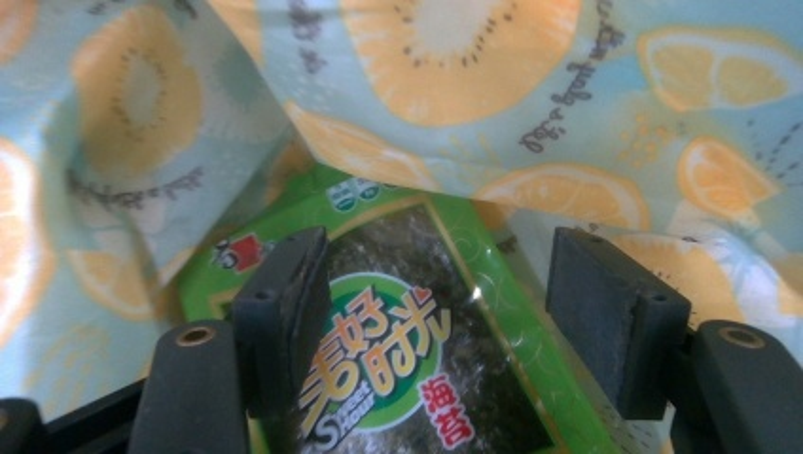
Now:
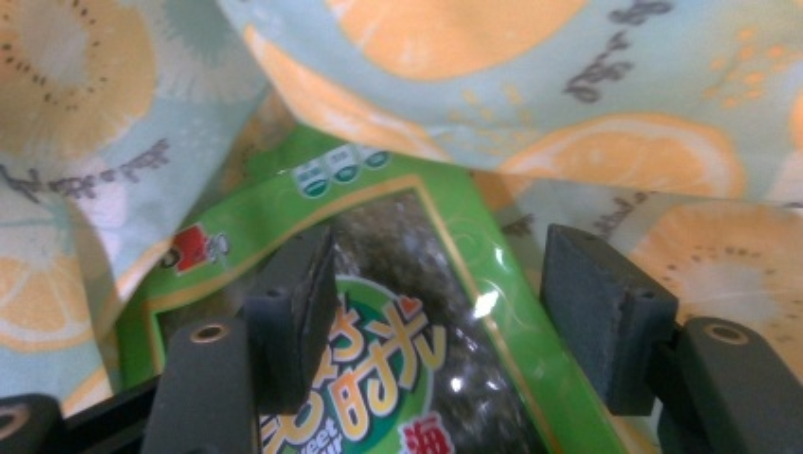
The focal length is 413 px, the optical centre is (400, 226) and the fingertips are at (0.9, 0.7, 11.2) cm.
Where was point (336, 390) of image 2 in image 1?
[367, 359]
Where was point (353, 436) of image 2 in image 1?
[382, 392]
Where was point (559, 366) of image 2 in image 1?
[535, 334]
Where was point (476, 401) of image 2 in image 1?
[474, 364]
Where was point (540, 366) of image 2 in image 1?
[521, 335]
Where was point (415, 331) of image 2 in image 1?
[427, 313]
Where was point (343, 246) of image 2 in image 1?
[368, 250]
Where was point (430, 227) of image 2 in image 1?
[436, 234]
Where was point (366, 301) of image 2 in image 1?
[388, 291]
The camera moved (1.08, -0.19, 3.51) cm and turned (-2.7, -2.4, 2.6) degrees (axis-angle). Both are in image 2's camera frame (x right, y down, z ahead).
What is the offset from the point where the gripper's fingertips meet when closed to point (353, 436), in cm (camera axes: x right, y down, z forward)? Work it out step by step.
Match in image 1: (382, 392)
Lens distortion: small
Without the rotation = (382, 392) rotated by (2.7, 2.4, -2.6) degrees = (406, 370)
Disparity in y = 370 - 436 = -66 px
Pixels from centre = 370 - 226 = 144 px
Depth = (focal length * move down - pixels from centre * move ahead) / disparity = (413 * (-0.19) - 144 * 3.51) / (-66) = (-78.47 - 505.44) / (-66) = -583.91 / (-66) = 8.8 cm
Right of the camera = (x - centre x) * depth / focal length = (353 - 400) * 8.8 / 413 = -1.0 cm
Down from the camera = (y - centre y) * depth / focal length = (436 - 226) * 8.8 / 413 = 4.5 cm
From the fingertips = (right, down, depth) - fingertips = (-1.0, 4.5, 8.8) - (0.9, 0.7, 11.2) = (-1.9, 3.8, -2.4) cm
Between the fingers? no
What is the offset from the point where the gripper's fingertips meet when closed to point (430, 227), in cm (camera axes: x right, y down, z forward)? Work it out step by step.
Match in image 1: (436, 234)
Lens distortion: small
Without the rotation = (436, 234) rotated by (2.7, 2.4, -2.6) degrees = (453, 212)
Disparity in x = 453 - 430 = 23 px
Pixels from centre = 453 - 400 = 53 px
Depth = (focal length * move right - pixels from centre * move ahead) / disparity = (413 * 1.08 - 53 * 3.51) / 23 = (446.04 - 186.03) / 23 = 260.01 / 23 = 11.3 cm
Right of the camera = (x - centre x) * depth / focal length = (430 - 400) * 11.3 / 413 = 0.8 cm
Down from the camera = (y - centre y) * depth / focal length = (227 - 226) * 11.3 / 413 = 0.0 cm
From the fingertips = (right, down, depth) - fingertips = (0.8, 0.0, 11.3) - (0.9, 0.7, 11.2) = (-0.1, -0.7, 0.1) cm
Between the fingers? yes
